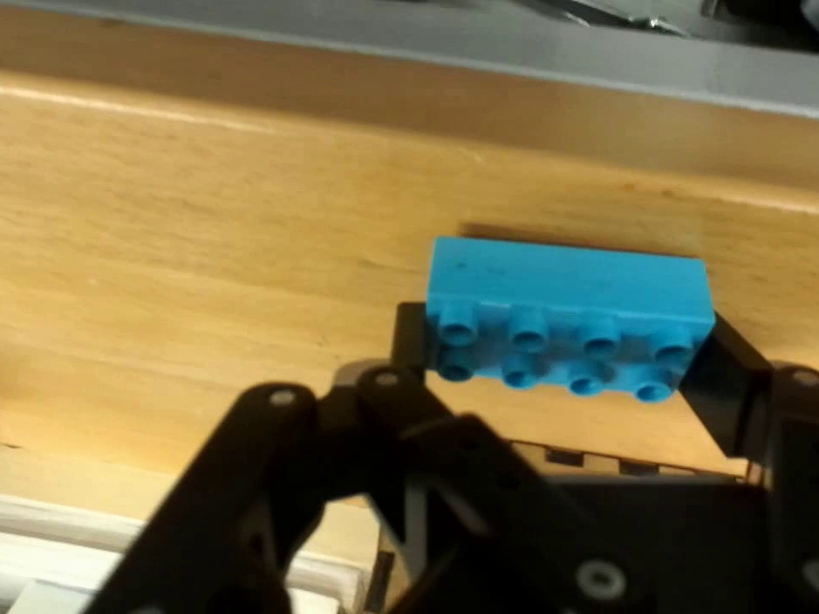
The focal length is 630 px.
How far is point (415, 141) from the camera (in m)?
0.143
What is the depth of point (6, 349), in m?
0.248
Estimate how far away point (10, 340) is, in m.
0.241
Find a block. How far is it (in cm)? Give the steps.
Position in the image: (586, 321)
Endpoints: (427, 306), (708, 334)
Size in pixels = √((708 − 427)² + (334 − 306)²) = 282 px
Real size ≈ 6.3 cm
Depth = focal length × real size ÷ size in pixels = 630 × 6.3 ÷ 282 = 14.1 cm
